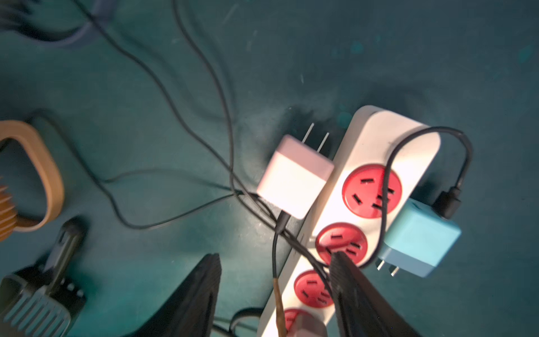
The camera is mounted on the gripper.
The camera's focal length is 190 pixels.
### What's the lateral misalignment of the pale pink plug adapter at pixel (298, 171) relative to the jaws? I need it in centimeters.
Right: 1.4 cm

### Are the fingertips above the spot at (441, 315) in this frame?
Yes

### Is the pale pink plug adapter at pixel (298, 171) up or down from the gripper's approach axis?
Up

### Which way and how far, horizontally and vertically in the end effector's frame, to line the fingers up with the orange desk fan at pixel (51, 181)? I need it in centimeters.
Left: 23.8 cm, down: 2.2 cm

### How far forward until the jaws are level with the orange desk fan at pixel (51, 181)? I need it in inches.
4.2 in

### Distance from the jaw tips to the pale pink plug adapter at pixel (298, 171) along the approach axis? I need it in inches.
1.8 in

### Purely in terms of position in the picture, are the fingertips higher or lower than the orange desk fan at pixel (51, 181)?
Lower

